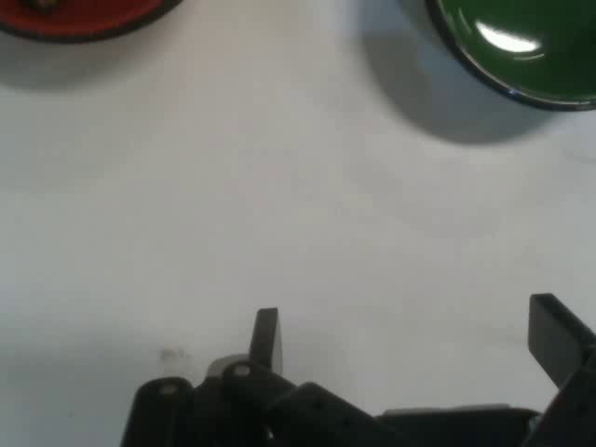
What's the range from the camera to the spot at pixel (212, 48), in m? Answer in a sentence. The spot at pixel (212, 48) is at a depth of 0.314 metres.
What's the z-distance of the spot at pixel (329, 80) from the camera, in m? Answer in a sentence. In this image, the depth of the spot at pixel (329, 80) is roughly 0.322 metres.
What distance is the spot at pixel (401, 84) from the camera at, in m? Answer in a sentence. Measured from the camera, the spot at pixel (401, 84) is 0.327 metres away.
What's the distance to the spot at pixel (488, 334) from the camera position, in m? Answer in a sentence. The depth at the spot at pixel (488, 334) is 0.344 metres.
